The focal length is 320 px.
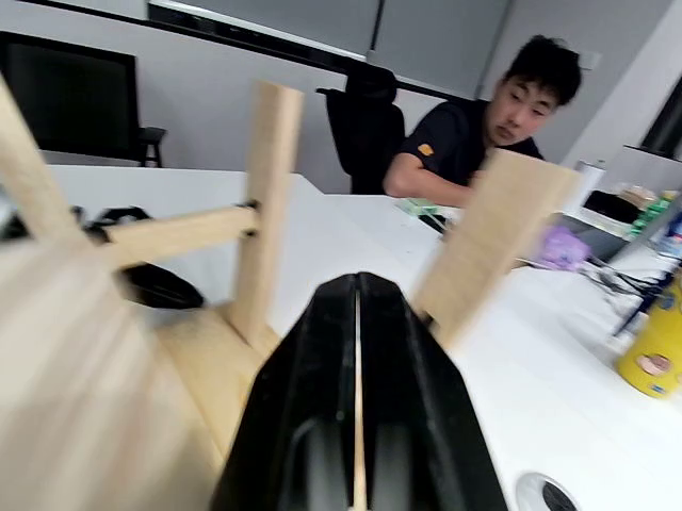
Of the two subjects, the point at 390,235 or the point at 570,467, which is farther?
the point at 390,235

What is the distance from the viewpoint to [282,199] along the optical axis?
24.7 centimetres

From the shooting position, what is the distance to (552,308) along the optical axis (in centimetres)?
55.1

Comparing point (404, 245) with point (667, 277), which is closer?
point (667, 277)

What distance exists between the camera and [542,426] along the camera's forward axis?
32.8 centimetres

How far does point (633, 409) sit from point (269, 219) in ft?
1.538

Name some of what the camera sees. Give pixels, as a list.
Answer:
- monitor (69, 91)
- office chair (369, 116)

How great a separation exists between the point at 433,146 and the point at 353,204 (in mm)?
312

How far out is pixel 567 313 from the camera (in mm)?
545

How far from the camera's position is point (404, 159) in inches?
33.21

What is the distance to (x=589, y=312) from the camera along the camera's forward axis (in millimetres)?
567

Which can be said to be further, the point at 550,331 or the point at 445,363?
the point at 550,331

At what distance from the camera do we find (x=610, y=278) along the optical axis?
0.693m

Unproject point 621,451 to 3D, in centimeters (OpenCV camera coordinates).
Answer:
(27.7, 18.3, 32.3)

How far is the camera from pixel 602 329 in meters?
0.526

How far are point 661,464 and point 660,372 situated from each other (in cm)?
12.5

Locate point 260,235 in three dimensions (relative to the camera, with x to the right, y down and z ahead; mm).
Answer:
(-69, -28, 258)

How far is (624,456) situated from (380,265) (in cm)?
36.5
